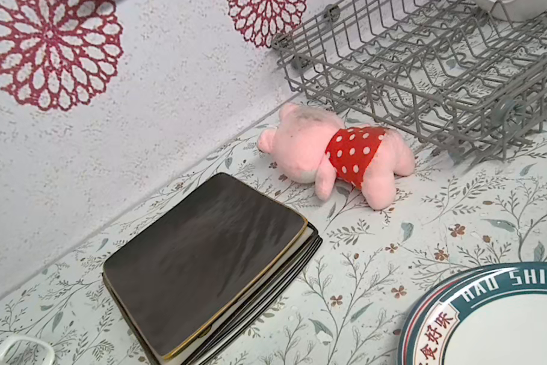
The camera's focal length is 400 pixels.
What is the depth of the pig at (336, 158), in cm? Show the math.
True span: about 19.7 cm
Endpoints: (259, 137), (399, 176)
Span in the image = sqrt((399 - 259)^2 + (176 - 137)^2) = 145 px
Distance from the camera = focal length * true span / span in the image = 400 * 19.7 / 145 = 54.3 cm
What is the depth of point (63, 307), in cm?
58.1
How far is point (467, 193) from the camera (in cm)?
45.7
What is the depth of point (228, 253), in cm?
44.7
